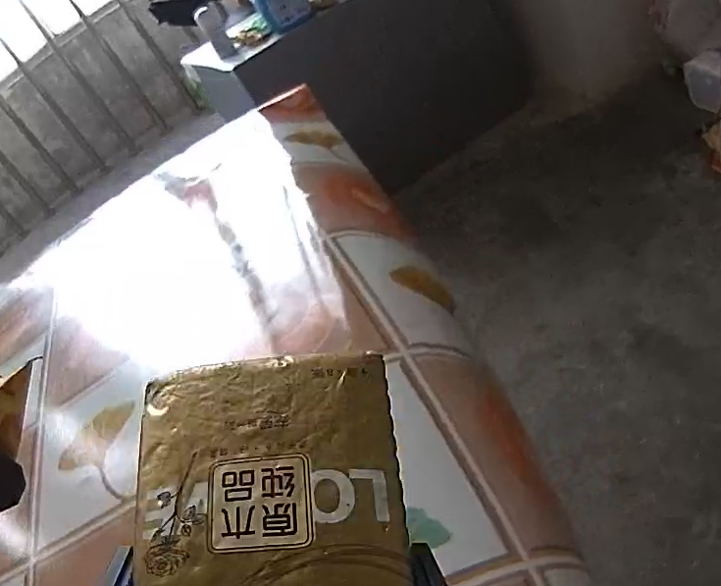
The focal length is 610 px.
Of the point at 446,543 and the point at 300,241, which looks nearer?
the point at 446,543

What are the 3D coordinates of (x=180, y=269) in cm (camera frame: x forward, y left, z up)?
(35.7, 10.9, 1.6)

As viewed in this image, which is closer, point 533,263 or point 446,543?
point 446,543

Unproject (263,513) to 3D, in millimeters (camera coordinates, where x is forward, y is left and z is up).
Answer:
(99, 17, -38)

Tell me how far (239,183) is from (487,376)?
9.65 inches

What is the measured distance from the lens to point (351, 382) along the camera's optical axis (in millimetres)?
118

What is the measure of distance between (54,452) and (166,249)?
0.16 metres

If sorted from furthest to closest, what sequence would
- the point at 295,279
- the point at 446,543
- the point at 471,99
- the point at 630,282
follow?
the point at 471,99
the point at 630,282
the point at 295,279
the point at 446,543

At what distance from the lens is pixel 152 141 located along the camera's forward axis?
2.34 m

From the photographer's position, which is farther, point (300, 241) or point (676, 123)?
point (676, 123)

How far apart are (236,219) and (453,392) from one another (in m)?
0.21

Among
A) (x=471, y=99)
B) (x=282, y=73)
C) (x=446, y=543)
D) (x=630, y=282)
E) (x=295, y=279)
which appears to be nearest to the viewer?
(x=446, y=543)

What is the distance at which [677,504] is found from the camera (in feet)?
1.92

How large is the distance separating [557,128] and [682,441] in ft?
2.55

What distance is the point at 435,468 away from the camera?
7.43 inches

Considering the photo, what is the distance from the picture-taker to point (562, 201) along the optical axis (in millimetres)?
1039

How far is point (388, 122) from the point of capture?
3.872 ft

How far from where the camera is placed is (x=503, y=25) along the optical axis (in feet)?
4.21

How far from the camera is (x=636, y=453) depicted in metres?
0.65

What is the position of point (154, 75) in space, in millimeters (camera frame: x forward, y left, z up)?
(2238, 788, 912)

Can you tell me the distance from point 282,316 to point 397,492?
180 mm

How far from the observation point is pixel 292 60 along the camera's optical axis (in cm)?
102.9

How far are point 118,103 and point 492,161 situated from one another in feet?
5.47
